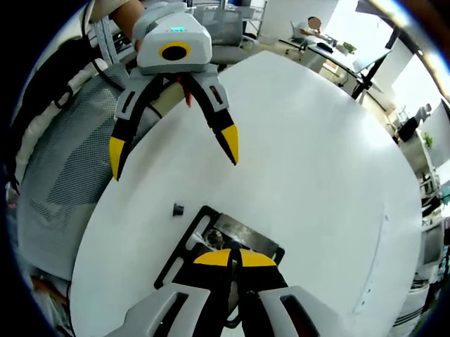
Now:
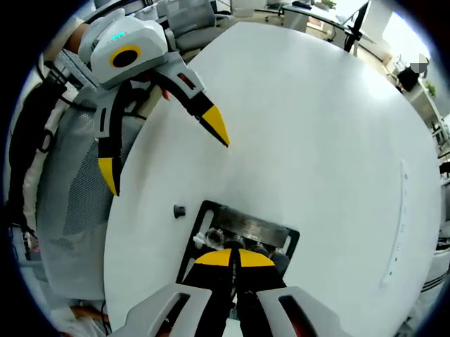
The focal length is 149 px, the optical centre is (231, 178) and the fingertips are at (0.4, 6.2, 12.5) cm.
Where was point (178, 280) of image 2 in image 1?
[158, 280]
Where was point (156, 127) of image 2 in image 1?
[167, 128]
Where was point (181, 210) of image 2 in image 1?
[180, 209]
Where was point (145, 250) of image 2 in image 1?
[130, 243]
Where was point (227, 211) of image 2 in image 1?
[226, 217]
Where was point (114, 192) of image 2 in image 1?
[115, 175]
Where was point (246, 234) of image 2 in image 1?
[242, 241]
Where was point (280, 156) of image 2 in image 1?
[278, 180]
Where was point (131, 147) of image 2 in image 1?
[141, 139]
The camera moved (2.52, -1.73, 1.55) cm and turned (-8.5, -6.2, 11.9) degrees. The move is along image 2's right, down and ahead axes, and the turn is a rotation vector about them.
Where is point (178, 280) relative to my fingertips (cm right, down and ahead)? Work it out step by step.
Same point in image 1: (158, 280)
Lens distortion: too large to triangulate
Depth ≈ 17.4 cm
Right of the camera ≈ -7.9 cm
Down from the camera ≈ 15.3 cm
From the fingertips = (right, down, depth) - fingertips = (-7.9, 15.3, 17.4) - (0.4, 6.2, 12.5) = (-8.3, 9.1, 4.9) cm
Between the fingers? no
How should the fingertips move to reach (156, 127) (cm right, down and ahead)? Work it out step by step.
Same point in image 1: (167, 128)
Lens distortion: too large to triangulate
Depth ≈ 23.9 cm
Right of the camera ≈ -13.8 cm
Down from the camera ≈ -9.3 cm
From the fingertips = (right, down, depth) - fingertips = (-13.8, -9.3, 23.9) - (0.4, 6.2, 12.5) = (-14.2, -15.5, 11.4) cm
Between the fingers? no
